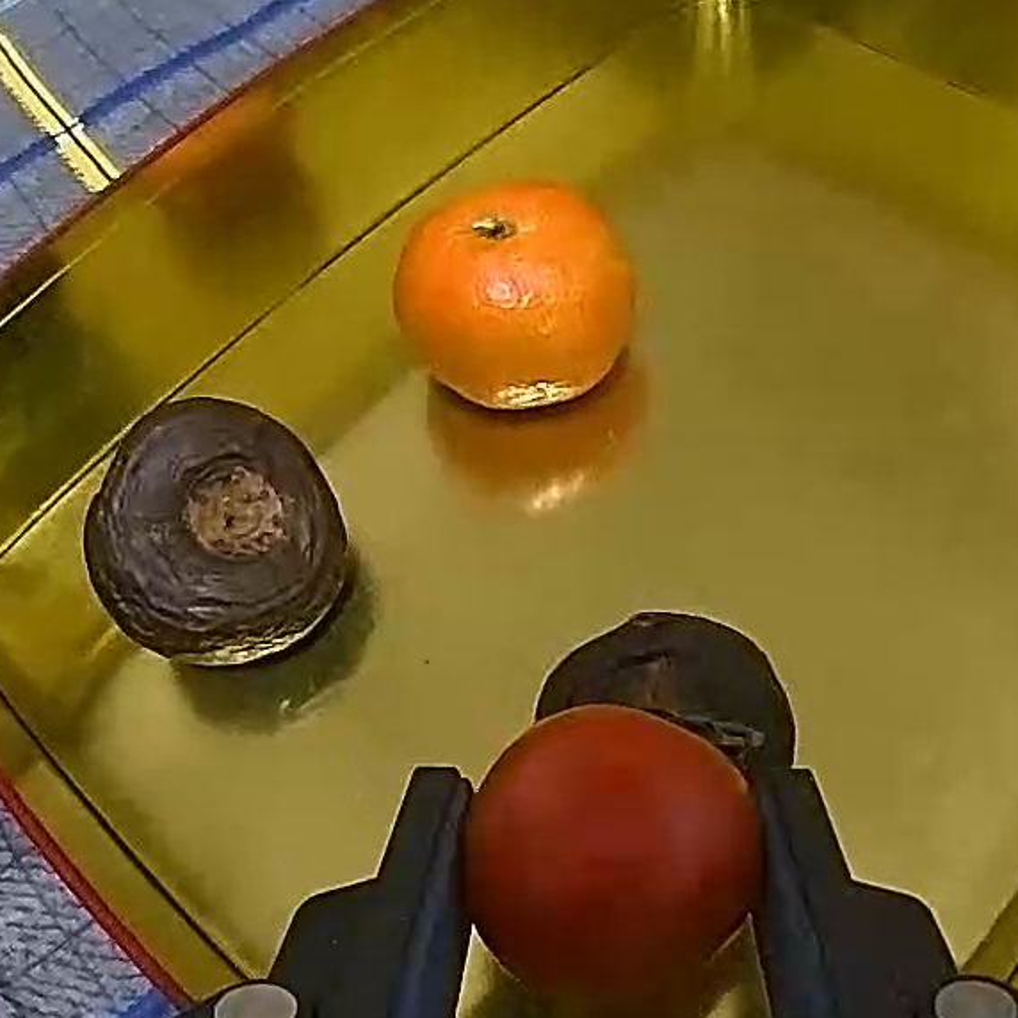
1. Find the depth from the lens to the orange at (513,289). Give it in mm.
169 millimeters
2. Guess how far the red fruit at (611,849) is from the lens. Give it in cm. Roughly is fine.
10 centimeters
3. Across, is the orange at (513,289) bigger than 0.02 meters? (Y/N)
Y
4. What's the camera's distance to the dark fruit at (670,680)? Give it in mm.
138 millimeters
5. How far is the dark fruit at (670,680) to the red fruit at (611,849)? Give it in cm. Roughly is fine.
4 centimeters
